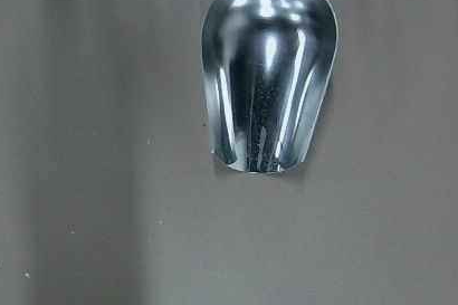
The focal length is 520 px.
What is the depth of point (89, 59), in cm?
41.0
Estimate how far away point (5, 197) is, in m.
0.410
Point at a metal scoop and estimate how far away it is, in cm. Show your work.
Pixel: (269, 40)
Edges: (204, 24), (335, 24)
Size in pixels = 335 - 204 = 131 px
Physical size ≈ 9.1 cm
Depth = focal length × physical size / size in pixels = 520 × 9.1 / 131 = 36.1 cm
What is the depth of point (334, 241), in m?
0.393
